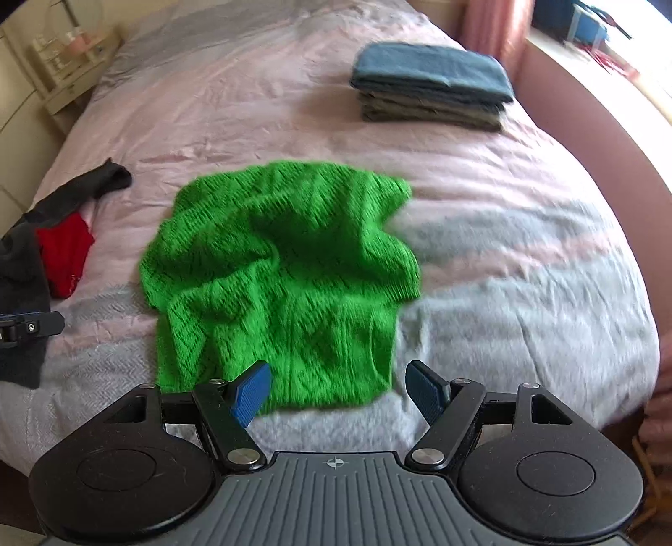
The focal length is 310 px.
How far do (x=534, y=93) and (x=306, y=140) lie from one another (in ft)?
4.24

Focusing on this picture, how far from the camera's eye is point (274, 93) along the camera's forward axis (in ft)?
2.06

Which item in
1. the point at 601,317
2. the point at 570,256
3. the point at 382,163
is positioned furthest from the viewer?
the point at 382,163

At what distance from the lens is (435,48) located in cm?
50.2

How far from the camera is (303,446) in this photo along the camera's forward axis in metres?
0.30

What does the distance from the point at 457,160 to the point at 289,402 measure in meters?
0.44

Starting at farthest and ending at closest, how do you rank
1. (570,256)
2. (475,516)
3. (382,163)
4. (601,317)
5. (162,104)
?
1. (162,104)
2. (382,163)
3. (570,256)
4. (601,317)
5. (475,516)

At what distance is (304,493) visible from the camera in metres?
0.05

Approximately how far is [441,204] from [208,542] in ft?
1.49

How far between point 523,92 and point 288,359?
1.63 m

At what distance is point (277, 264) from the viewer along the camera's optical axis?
40.8 centimetres

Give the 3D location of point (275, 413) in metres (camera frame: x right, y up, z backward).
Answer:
(-0.064, -0.136, -0.317)

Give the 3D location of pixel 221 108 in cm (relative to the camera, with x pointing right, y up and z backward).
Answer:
(-27.1, 43.4, -62.6)

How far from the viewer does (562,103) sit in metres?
0.90

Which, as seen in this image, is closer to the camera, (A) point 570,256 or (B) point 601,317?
(B) point 601,317

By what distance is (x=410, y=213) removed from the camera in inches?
16.74

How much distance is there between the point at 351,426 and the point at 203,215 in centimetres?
35.7

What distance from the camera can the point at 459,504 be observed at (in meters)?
0.04

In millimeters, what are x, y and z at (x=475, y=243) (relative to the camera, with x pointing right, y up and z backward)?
(189, 61, -387)

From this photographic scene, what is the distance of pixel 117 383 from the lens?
34.2 cm

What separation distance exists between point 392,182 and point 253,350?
0.28 meters

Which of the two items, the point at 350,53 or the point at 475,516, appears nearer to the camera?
the point at 475,516
